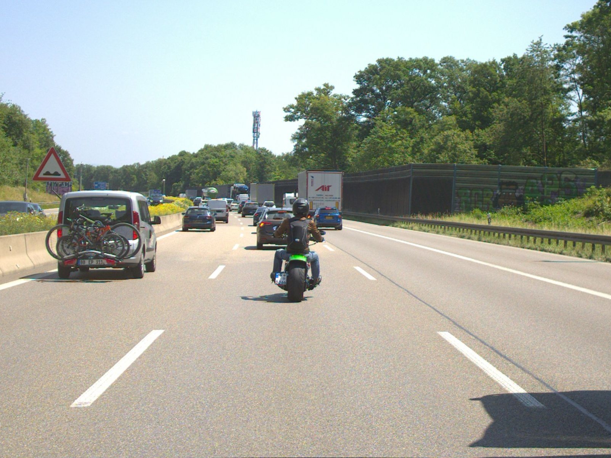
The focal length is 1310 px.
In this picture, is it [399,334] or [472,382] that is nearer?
[472,382]

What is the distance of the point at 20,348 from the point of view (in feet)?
45.6

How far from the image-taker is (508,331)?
16522 mm

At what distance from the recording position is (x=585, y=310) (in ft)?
65.6

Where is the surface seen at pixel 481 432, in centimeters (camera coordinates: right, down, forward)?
(121, 139, 902)

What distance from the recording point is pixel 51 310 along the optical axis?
18804 mm

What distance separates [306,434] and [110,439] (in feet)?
4.39

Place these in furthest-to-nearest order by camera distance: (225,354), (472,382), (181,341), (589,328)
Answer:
1. (589,328)
2. (181,341)
3. (225,354)
4. (472,382)

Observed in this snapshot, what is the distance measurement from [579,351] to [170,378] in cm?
494

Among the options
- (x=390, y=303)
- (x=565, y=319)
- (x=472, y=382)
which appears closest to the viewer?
(x=472, y=382)

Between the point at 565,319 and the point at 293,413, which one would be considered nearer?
the point at 293,413

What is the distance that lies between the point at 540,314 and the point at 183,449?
11655 millimetres

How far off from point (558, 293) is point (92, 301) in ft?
28.4

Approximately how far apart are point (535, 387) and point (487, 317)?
7161 mm

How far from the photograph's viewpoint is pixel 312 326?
55.0ft

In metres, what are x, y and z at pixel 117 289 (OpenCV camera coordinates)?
(-3.47, 1.10, 24.14)

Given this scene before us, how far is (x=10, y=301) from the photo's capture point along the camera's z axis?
20591 mm

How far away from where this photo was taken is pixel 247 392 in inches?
426

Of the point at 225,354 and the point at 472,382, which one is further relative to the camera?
the point at 225,354

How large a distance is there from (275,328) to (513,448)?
27.0ft

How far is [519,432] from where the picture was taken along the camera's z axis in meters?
9.00

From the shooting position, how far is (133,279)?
26.5m

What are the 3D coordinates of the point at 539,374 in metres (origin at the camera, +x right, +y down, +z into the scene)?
(2.19, 1.35, 12.26)
